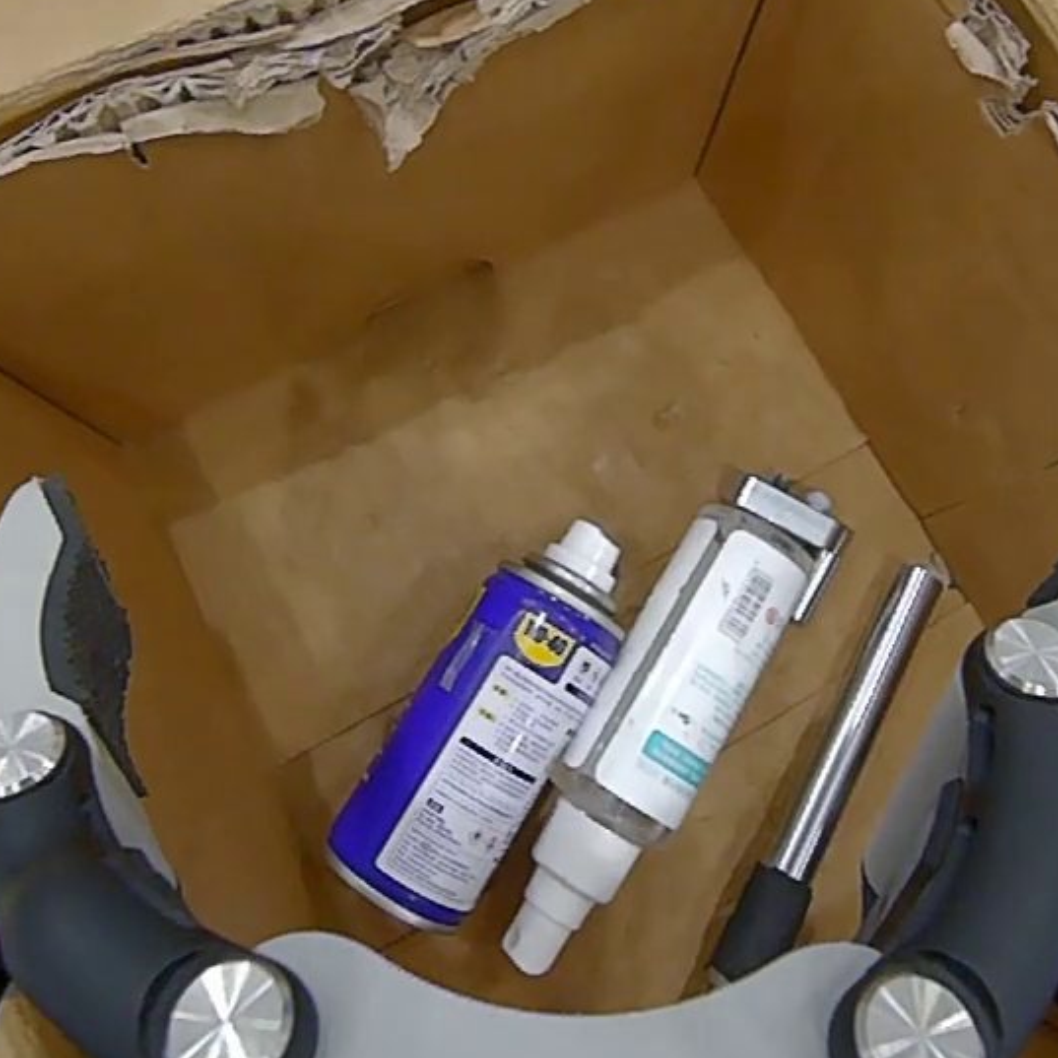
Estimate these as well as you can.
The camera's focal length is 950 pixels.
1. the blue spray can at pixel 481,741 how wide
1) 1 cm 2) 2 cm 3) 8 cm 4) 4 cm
4
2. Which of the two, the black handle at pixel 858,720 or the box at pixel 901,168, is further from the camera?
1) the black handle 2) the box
1
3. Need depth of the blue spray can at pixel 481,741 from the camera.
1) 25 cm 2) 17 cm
1
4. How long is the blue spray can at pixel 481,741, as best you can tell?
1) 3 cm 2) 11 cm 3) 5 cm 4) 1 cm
2
